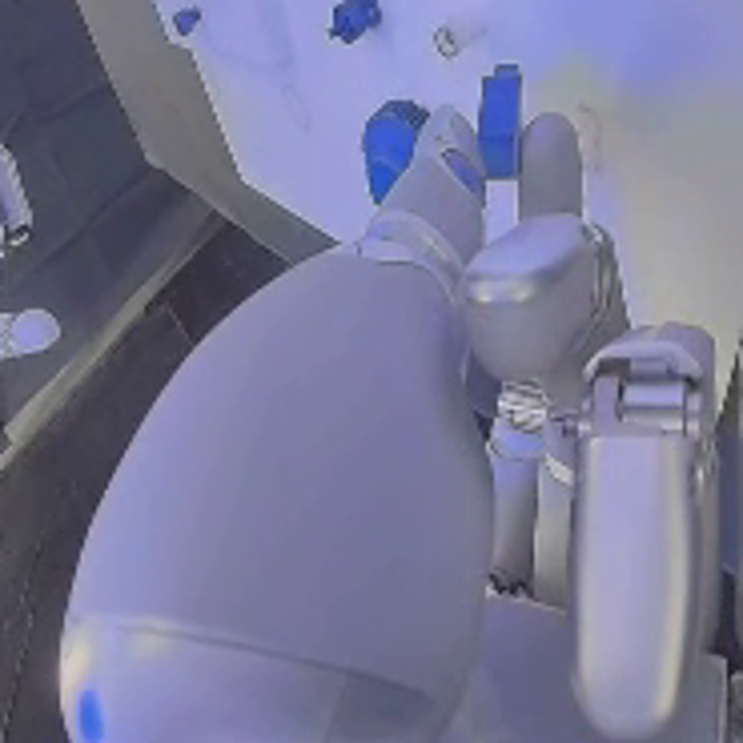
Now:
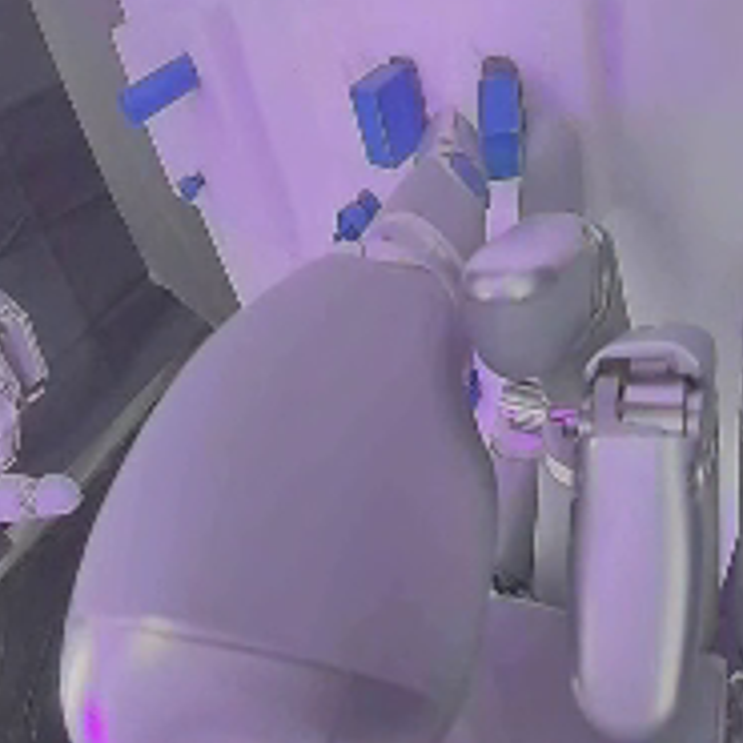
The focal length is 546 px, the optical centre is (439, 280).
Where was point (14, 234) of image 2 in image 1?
[10, 128]
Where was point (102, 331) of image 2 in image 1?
[99, 227]
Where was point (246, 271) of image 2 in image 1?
[242, 119]
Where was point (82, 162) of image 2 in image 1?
[80, 55]
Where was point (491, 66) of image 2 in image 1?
out of view
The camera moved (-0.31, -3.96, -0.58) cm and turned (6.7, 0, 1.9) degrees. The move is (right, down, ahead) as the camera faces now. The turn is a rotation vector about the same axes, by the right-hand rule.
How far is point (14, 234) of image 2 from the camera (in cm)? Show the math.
Match in image 1: (10, 128)
Lens distortion: too large to triangulate
Estimated depth ≈ 94.6 cm
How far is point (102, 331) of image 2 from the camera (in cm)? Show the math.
Match in image 1: (99, 227)
Lens distortion: too large to triangulate
Estimated depth ≈ 121.8 cm
